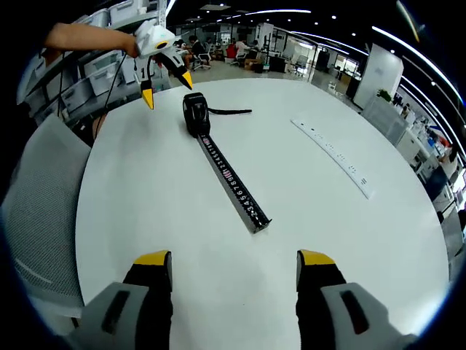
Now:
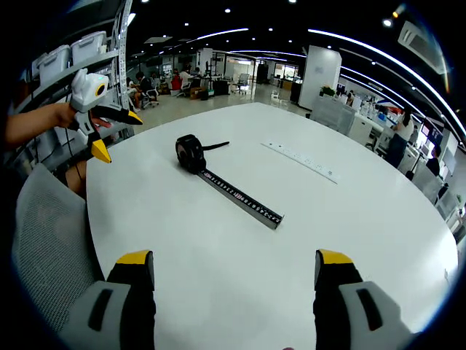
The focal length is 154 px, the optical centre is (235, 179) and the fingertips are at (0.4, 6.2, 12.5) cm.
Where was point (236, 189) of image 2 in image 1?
[228, 165]
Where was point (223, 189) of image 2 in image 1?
[214, 161]
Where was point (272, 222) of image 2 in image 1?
[252, 223]
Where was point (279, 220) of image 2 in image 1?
[264, 224]
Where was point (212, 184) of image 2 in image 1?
[207, 152]
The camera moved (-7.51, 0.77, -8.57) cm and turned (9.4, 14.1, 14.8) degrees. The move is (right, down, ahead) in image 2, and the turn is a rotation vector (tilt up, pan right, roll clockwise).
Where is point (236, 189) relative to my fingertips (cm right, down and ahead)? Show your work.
Same point in image 1: (228, 165)
Lens distortion: small
Corrected for the turn = (228, 165) rotated by (-9.4, -14.1, -14.8) degrees = (189, 198)
Disparity in x = 189 - 236 = -47 px
Pixels from centre = 189 - 235 = -46 px
Depth = (focal length * move right - pixels from centre * move ahead) / disparity = (154 * (-7.51) - (-46) * (-8.57)) / (-47) = (-1156.54 - 394.22) / (-47) = -1550.76 / (-47) = 33.0 cm
Right of the camera ≈ 0.1 cm
Down from the camera ≈ 2.0 cm
From the fingertips = (right, down, depth) - fingertips = (0.1, 2.0, 33.0) - (0.4, 6.2, 12.5) = (-0.3, -4.2, 20.5) cm
Between the fingers? no
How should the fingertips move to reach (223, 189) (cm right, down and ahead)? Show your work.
Same point in image 1: (214, 161)
Lens distortion: small
Corrected for the turn = (214, 161) rotated by (-9.4, -14.1, -14.8) degrees = (173, 197)
Disparity in x = 173 - 223 = -50 px
Pixels from centre = 173 - 235 = -62 px
Depth = (focal length * move right - pixels from centre * move ahead) / disparity = (154 * (-7.51) - (-62) * (-8.57)) / (-50) = (-1156.54 - 531.34) / (-50) = -1687.88 / (-50) = 33.8 cm
Right of the camera ≈ -2.8 cm
Down from the camera ≈ 2.0 cm
From the fingertips = (right, down, depth) - fingertips = (-2.8, 2.0, 33.8) - (0.4, 6.2, 12.5) = (-3.2, -4.2, 21.3) cm
Between the fingers? no
